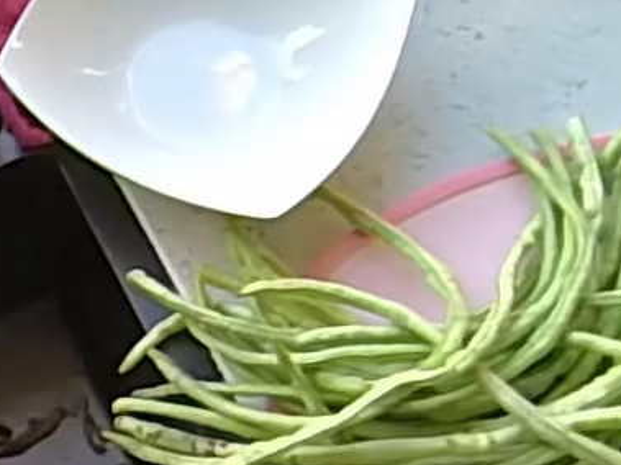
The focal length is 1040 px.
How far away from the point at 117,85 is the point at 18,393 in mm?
255

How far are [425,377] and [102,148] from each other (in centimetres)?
17.3

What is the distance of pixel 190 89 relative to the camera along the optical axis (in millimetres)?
498

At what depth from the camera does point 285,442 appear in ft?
1.44

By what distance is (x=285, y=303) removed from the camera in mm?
475

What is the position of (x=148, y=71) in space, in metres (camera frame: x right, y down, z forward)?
(-0.078, -0.078, 0.501)

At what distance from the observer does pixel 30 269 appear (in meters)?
0.67

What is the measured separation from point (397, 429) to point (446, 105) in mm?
175

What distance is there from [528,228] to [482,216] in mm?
20

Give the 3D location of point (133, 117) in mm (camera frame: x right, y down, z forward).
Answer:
(-83, -54, 487)

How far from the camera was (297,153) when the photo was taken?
0.48 metres

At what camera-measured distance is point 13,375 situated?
0.66 m

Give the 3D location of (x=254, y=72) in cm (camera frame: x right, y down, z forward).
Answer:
(-2.8, -7.6, 50.5)

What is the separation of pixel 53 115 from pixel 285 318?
5.57 inches

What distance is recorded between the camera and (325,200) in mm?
518

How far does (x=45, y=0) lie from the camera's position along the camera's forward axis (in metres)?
0.49

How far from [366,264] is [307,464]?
0.341ft

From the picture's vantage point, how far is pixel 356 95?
49.5 cm
